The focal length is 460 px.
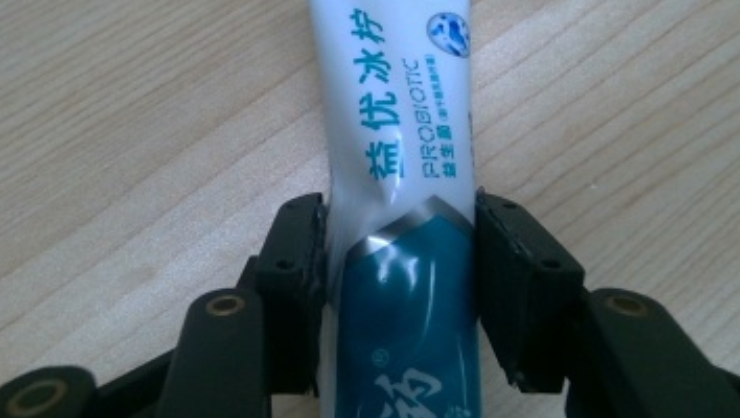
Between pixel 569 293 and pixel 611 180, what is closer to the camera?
pixel 569 293

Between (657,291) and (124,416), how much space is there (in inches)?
4.66

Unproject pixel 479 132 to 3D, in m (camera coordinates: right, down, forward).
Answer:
(0.028, -0.020, 0.117)

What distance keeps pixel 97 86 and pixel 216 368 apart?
0.095m

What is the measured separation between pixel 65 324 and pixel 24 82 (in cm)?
6.5

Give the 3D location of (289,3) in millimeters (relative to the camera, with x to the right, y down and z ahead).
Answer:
(-21, -55, 119)

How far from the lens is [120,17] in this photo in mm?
117

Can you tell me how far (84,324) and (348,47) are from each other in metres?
0.094

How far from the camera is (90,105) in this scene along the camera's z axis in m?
0.115

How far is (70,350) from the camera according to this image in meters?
0.110

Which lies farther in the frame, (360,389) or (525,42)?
(525,42)

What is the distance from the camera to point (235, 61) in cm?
11.7

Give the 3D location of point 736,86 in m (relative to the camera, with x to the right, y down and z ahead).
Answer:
(0.094, -0.031, 0.120)

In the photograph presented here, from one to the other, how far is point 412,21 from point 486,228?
4.2 cm

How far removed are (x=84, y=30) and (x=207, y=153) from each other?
4.8 centimetres

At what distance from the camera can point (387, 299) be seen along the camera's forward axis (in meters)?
0.078

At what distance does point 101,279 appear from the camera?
0.112 metres

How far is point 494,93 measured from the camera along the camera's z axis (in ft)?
0.387

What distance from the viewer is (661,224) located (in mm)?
116

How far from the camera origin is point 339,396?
0.080 m

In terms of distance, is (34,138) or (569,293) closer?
(569,293)
